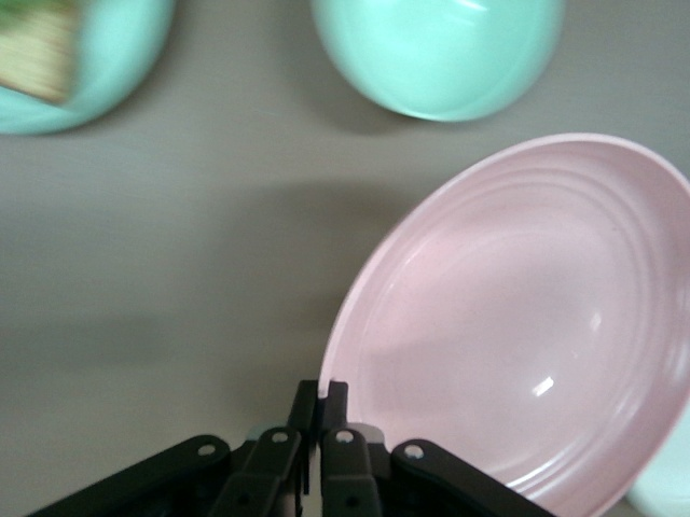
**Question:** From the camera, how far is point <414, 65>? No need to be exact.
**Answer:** 278 millimeters

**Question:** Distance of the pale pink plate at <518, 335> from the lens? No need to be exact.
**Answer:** 179 millimeters

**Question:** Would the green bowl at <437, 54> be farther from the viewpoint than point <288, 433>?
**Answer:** yes

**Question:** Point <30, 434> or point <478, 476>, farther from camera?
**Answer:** point <30, 434>

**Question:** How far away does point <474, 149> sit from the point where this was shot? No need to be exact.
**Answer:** 306 millimeters

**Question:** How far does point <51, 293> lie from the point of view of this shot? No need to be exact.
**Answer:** 288 millimeters

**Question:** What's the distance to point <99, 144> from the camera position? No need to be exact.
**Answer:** 273 millimeters

